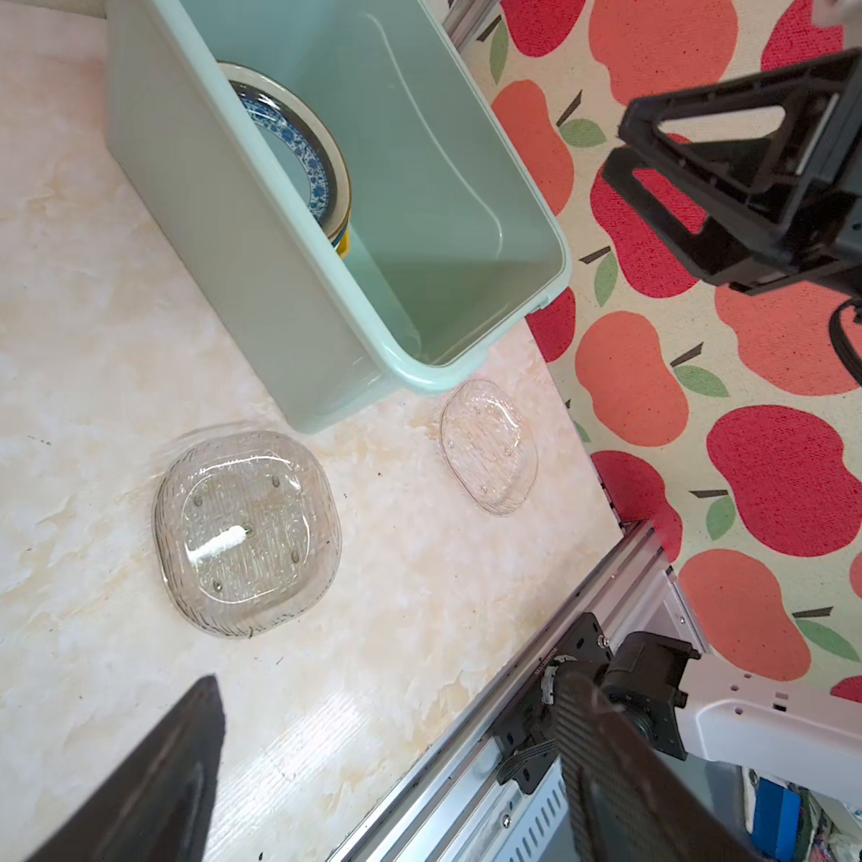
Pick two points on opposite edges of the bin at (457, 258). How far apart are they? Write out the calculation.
True size ≈ 29.0 cm
Opposite edges: (181, 257), (467, 75)
Size in the image = √((467 - 181)² + (257 - 75)²) = 339 px
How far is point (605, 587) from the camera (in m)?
0.62
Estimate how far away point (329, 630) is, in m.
0.41
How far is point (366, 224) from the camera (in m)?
0.55
